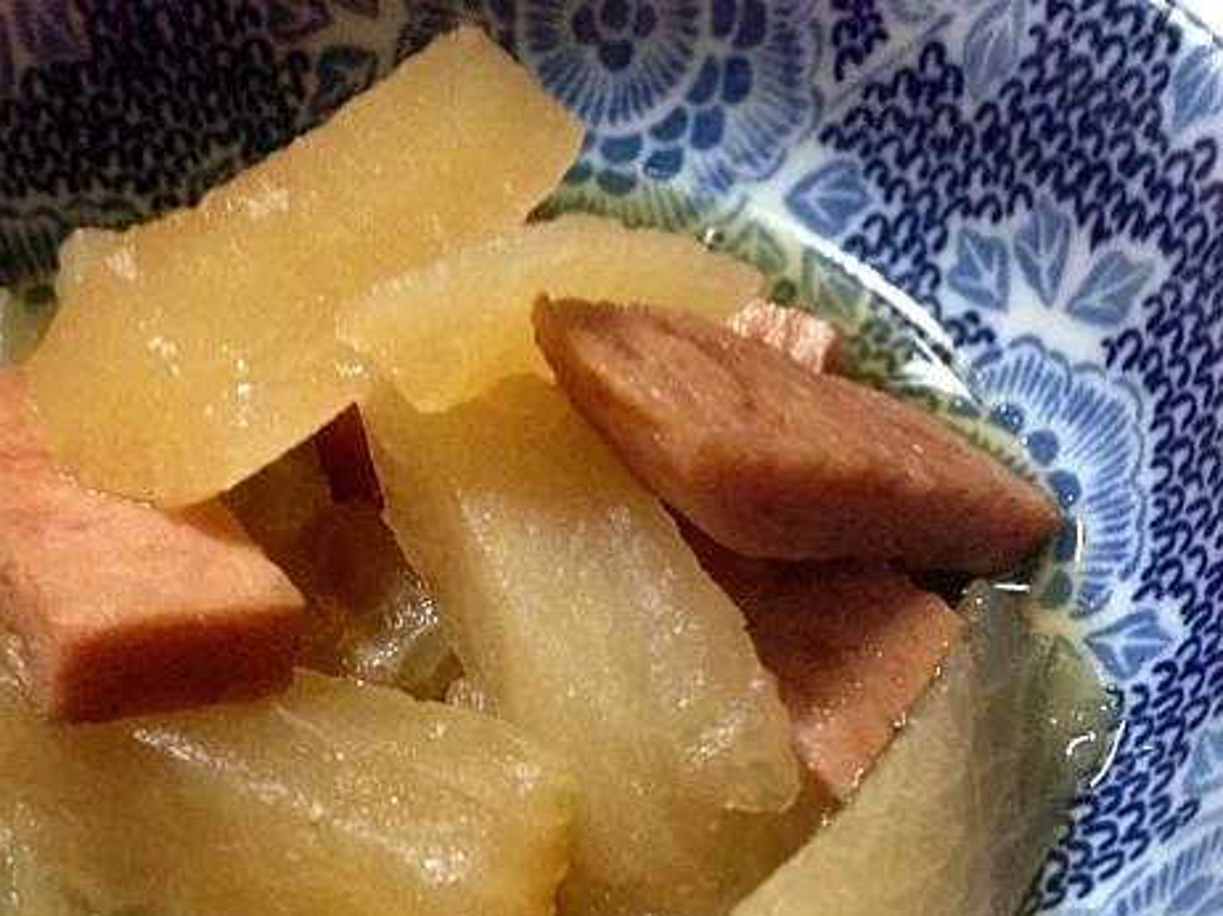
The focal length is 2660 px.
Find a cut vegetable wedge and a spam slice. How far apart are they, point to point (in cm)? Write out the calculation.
Cut vegetable wedge: pixel (205, 798), depth ≈ 19.1 cm
Spam slice: pixel (784, 446), depth ≈ 19.6 cm
Gap in the image plane ≈ 4.9 cm
Depth gap = 19.6 − 19.1 = 0.5 cm
Straight-line distance = √(gap in the image plane² + depth gap²) = √(4.9² + 0.5²) = 4.9 cm
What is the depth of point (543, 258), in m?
0.197
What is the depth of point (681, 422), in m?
0.191
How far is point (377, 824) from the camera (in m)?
0.188
